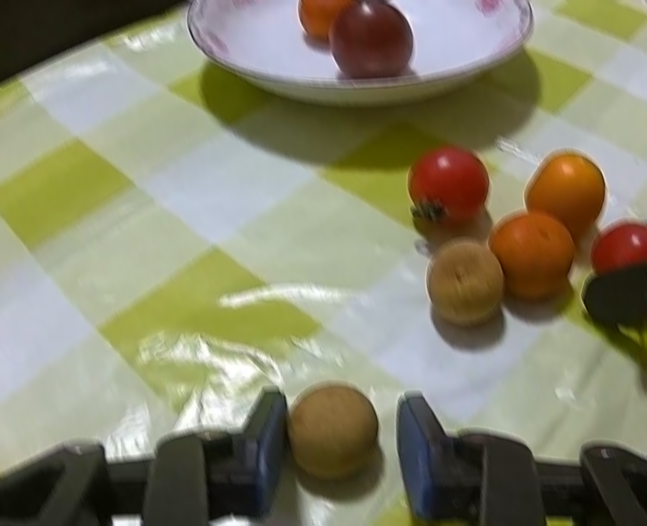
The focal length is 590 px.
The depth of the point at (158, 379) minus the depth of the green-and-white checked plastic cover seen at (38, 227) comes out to -4.9 cm.
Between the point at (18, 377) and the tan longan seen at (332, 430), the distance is 10.9 cm.
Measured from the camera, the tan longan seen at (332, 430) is 14.3 cm away.
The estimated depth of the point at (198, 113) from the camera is 27.5 cm.
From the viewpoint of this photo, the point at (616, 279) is 16.4 cm away.
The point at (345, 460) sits 14.4 cm from the camera.
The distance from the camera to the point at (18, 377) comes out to 17.5 cm.
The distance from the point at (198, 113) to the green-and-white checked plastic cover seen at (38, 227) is 9.6 cm.
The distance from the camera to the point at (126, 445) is 16.0 cm.
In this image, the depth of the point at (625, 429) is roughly 15.6 cm.
